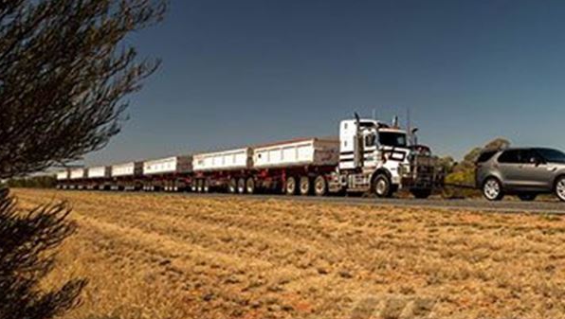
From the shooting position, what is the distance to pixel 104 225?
21615 mm

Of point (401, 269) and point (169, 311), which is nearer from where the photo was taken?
point (169, 311)

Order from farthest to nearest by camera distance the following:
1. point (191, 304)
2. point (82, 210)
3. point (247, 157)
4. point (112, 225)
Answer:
point (247, 157) > point (82, 210) > point (112, 225) > point (191, 304)

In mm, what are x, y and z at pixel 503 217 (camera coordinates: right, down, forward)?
(5687, 1486, 13391)

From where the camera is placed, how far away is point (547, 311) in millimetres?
6955

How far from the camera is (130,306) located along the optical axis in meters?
7.64

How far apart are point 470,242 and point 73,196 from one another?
45192 millimetres

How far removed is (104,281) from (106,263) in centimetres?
330

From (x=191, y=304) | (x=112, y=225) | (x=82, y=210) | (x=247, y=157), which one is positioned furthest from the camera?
(x=247, y=157)

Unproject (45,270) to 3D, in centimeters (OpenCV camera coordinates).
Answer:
(-226, 106, 517)

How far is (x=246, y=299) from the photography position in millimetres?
9002

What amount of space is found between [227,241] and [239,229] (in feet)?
7.24

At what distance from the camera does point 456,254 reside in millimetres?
10838

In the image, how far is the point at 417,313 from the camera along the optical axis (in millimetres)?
7417

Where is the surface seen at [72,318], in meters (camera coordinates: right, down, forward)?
(-2.67, 2.03, 6.88)

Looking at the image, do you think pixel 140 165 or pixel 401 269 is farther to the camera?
pixel 140 165

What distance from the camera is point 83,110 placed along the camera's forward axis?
182 inches

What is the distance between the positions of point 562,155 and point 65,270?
15.7m

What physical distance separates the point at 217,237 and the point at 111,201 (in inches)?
921

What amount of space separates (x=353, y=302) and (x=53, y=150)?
17.4 feet

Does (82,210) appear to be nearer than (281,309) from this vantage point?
No

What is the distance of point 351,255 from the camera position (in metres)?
11.7

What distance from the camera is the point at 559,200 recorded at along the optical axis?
18.2 metres
